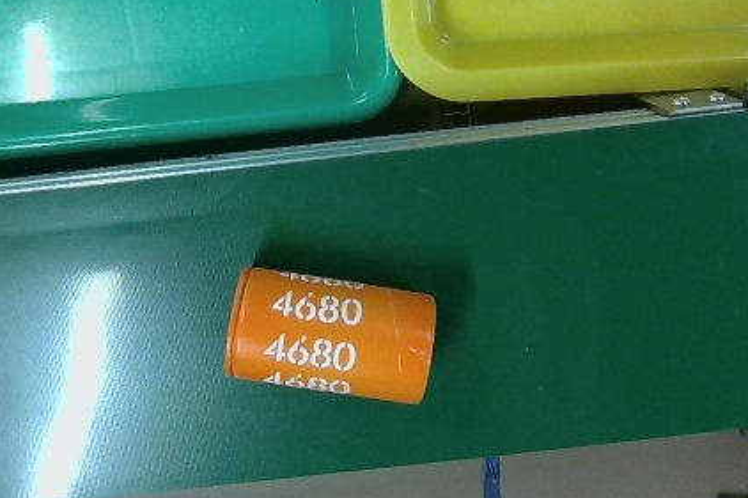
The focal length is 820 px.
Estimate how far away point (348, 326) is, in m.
0.330
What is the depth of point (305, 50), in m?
0.389
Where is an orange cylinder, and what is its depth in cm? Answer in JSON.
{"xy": [316, 334], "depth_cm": 32.9}
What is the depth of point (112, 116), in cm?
38.2
